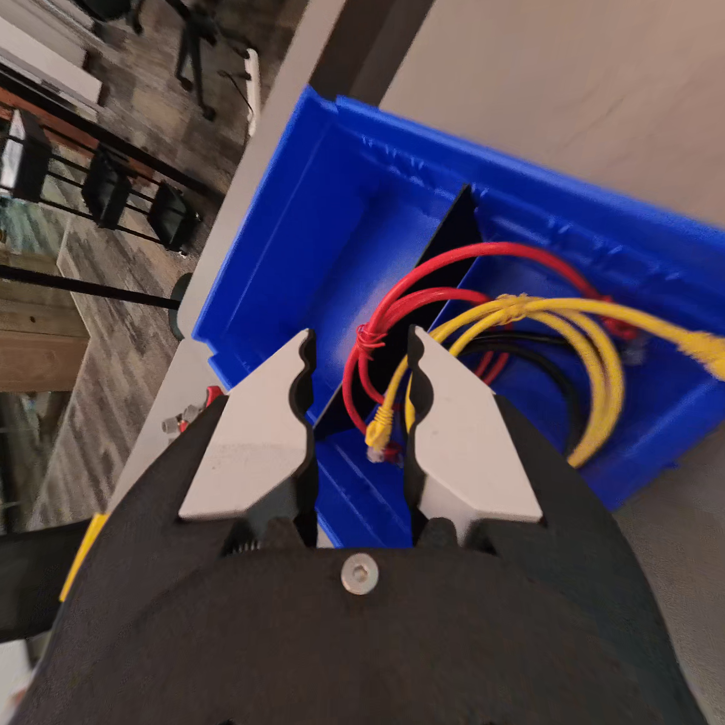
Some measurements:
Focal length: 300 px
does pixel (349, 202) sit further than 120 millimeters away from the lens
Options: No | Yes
Yes

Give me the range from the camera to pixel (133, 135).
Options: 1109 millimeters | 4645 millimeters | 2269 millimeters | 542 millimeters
2269 millimeters

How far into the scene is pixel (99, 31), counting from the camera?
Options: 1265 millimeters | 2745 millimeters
2745 millimeters

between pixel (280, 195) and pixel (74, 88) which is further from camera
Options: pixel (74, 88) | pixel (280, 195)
pixel (74, 88)

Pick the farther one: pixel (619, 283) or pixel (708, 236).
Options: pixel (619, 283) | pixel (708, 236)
pixel (619, 283)

